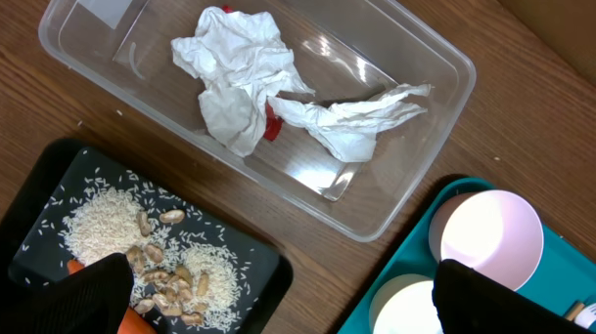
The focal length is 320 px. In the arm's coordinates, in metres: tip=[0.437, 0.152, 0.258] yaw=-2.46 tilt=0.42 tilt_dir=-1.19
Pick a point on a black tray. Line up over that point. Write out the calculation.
Black tray: pixel (22, 260)
Spot straight below the gripper: (251, 176)
Gap right in the picture ≈ -0.238 m
Gap up in the picture ≈ -0.089 m
Picture right, in the arm's axes = (cos(yaw), sin(yaw)) = (cos(-2.46), sin(-2.46)) = (-0.777, -0.630)
Picture up, in the arm's axes = (-sin(yaw), cos(yaw)) = (0.630, -0.777)
Move = gap right * picture right + gap up * picture up = -0.238 * (-0.777, -0.630) + (-0.089) * (0.630, -0.777) = (0.129, 0.219) m
Goal = tip + move = (0.437, 0.152) + (0.129, 0.219) = (0.566, 0.371) m
Distance to move = sqrt(0.129^2 + 0.219^2) = 0.254 m
Lined up before the move (within 0.02 m)? 0.254 >= 0.02, so no
